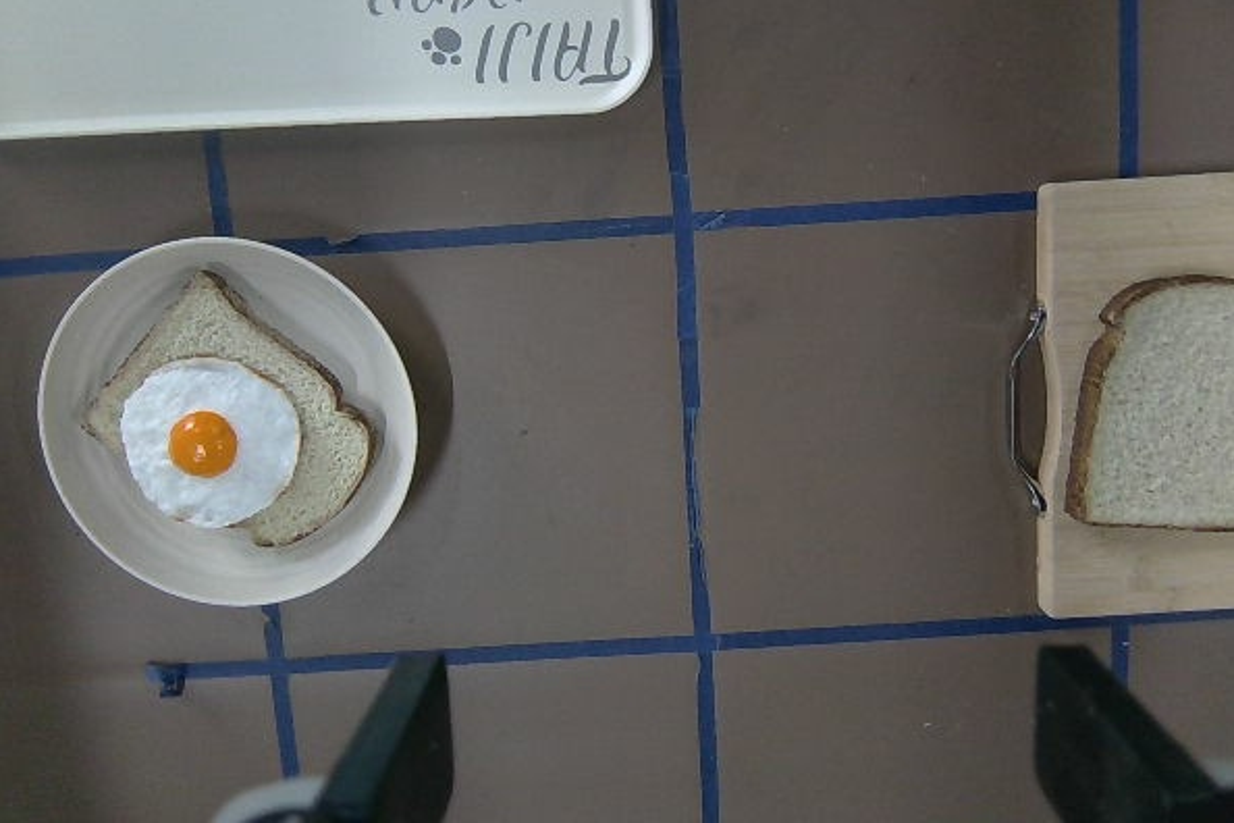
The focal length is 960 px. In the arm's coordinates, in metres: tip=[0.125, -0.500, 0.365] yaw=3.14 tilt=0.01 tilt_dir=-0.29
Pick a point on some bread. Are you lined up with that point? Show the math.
Bread: pixel (1189, 375)
Spot straight below the gripper: (695, 370)
Gap right in the picture ≈ 0.256 m
Gap up in the picture ≈ -0.005 m
Picture right, in the arm's axes = (cos(yaw), sin(yaw)) = (cos(3.14), sin(3.14)) = (-1.000, 0.002)
Picture up, in the arm's axes = (-sin(yaw), cos(yaw)) = (-0.002, -1.000)
Move = gap right × picture right + gap up × picture up = 0.256 × (-1.000, 0.002) + (-0.005) × (-0.002, -1.000) = (-0.256, 0.006) m
Target = tip + move = (0.125, -0.500) + (-0.256, 0.006) = (-0.131, -0.494) m
Distance to move = √((-0.256)² + 0.006²) = 0.256 m
Lined up (within 0.02 m)? 0.256 ≥ 0.02, so no
